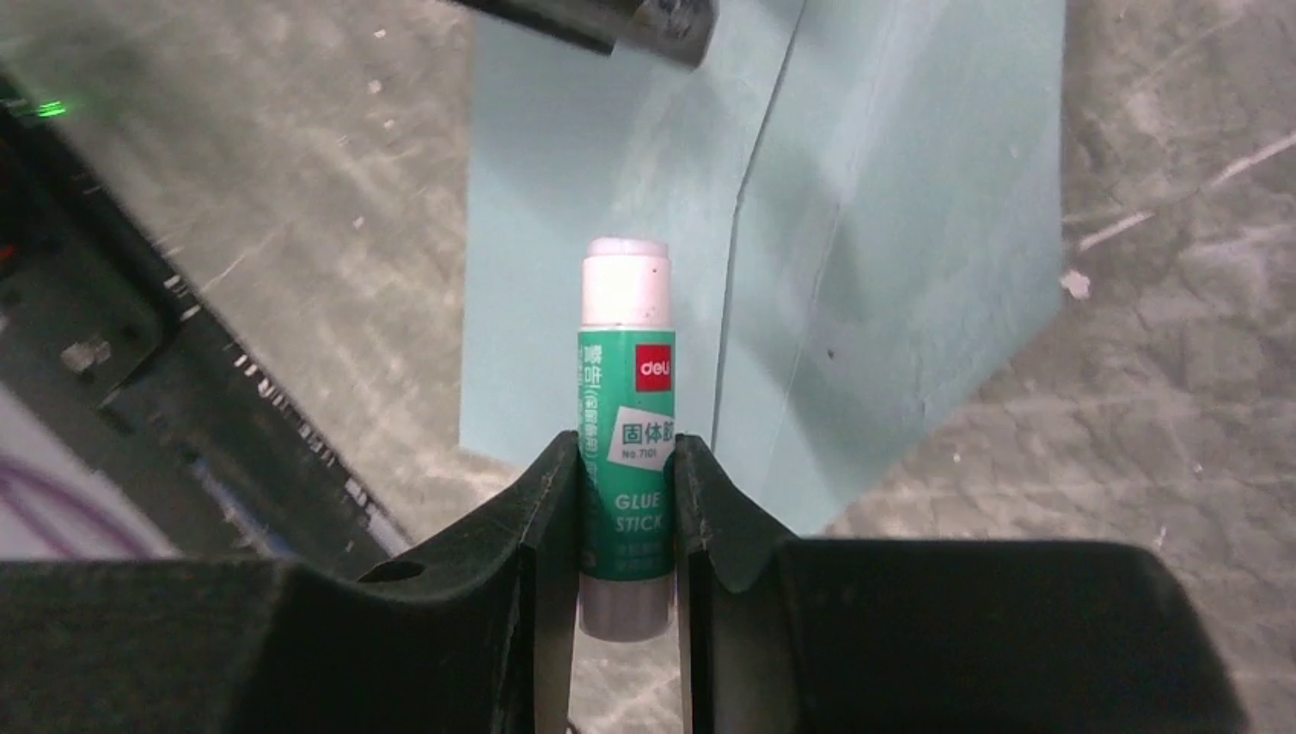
1. What does the glue stick measure across? (in mm) Use a full sentence.
The real width of the glue stick is roughly 18 mm.
2. From the image, estimate how long the glue stick really is. (in mm) Use a full sentence.
The real-world length of the glue stick comes to approximately 75 mm.
3. Could you estimate how far the glue stick is from the camera? (in mm) Use a full sentence.
The distance from the camera to the glue stick is 126 mm.
